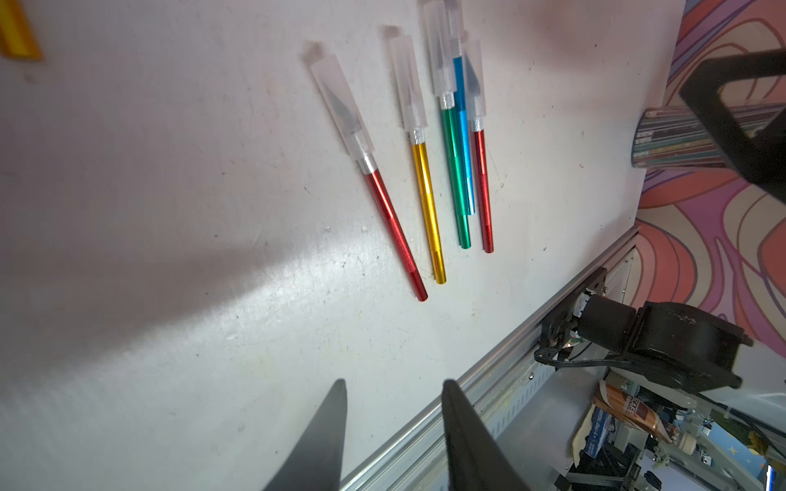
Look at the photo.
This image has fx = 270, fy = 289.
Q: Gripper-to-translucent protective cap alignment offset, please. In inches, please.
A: left: 0.9, up: 3.3
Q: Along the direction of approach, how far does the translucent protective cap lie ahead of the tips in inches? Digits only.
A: 2.8
